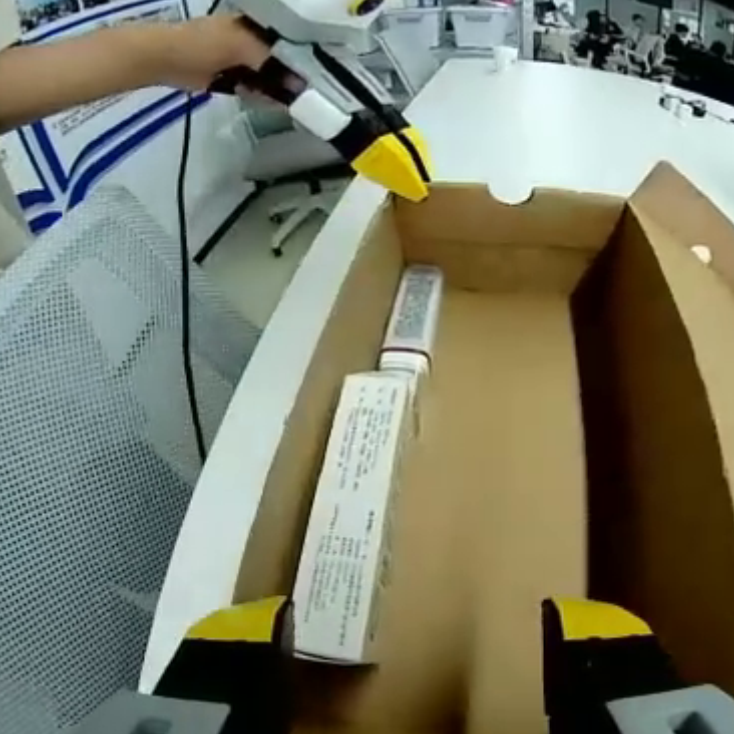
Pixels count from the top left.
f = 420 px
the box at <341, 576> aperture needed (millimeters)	28
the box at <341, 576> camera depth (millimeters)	135
